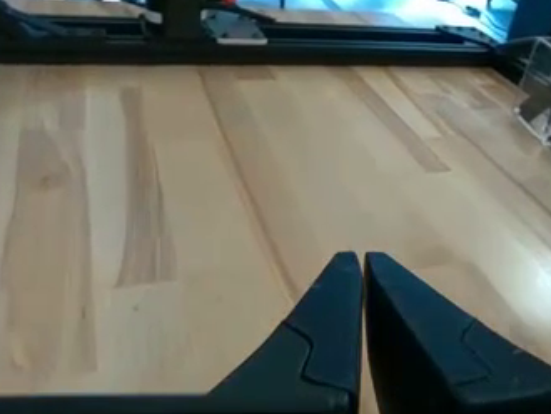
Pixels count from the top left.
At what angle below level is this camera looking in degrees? 36
